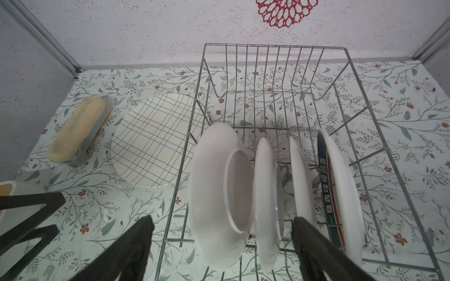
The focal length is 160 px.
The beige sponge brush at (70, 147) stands 47 mm high.
